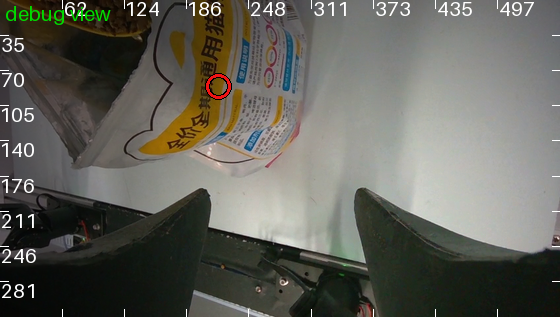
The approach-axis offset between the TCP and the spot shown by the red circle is 97 millimetres.
